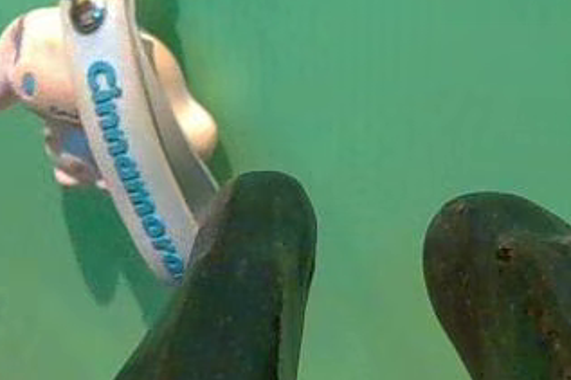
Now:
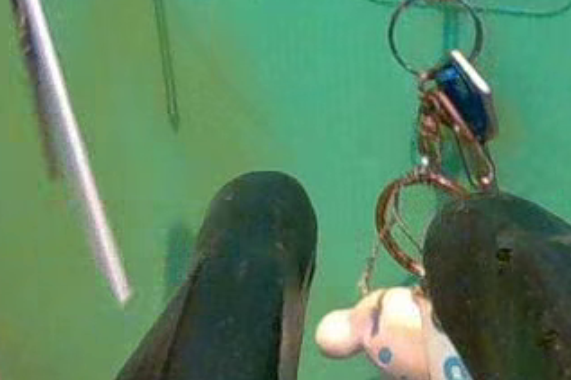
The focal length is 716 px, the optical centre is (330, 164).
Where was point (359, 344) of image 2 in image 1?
[5, 83]
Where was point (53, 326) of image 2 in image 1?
out of view
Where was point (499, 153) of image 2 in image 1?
out of view
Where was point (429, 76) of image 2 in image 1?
out of view
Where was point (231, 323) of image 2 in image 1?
on the gripper
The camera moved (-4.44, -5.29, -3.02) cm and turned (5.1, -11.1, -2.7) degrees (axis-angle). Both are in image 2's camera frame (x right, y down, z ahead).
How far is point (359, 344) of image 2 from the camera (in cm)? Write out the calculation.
In image 1: (5, 83)
Lens distortion: small
With the camera's turn undone = (5, 83) rotated by (-5.1, 11.1, 2.7) degrees = (164, 139)
Disparity in y = 139 − 344 = -205 px
Pixels from centre = 139 − 164 = -25 px
Depth = (focal length × move down − pixels from centre × move ahead) / disparity = (716 × (-5.29) − (-25) × (-3.02)) / (-205) = (-3787.64 − 75.5) / (-205) = -3863.14 / (-205) = 18.8 cm
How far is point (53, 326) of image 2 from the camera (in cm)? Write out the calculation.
In image 1: out of view, so can't triangulate
Estimated depth ≈ 34.0 cm
